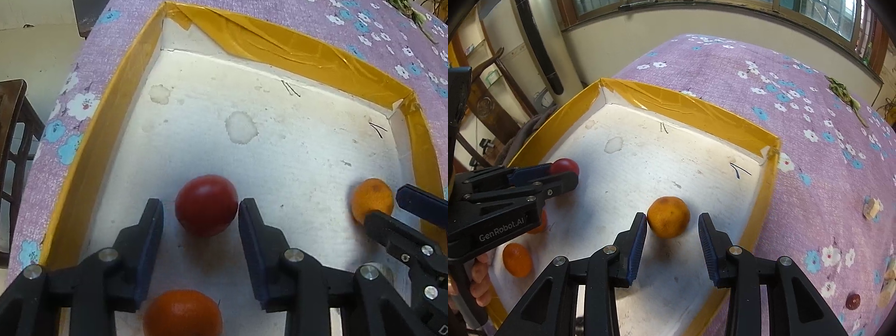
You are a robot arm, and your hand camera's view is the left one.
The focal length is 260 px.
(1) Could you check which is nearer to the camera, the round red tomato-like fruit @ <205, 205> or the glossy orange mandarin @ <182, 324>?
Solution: glossy orange mandarin
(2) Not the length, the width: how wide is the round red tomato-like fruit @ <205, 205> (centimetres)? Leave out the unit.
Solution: 3.1
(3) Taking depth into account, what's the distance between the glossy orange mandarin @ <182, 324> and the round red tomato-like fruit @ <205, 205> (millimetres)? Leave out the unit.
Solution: 53
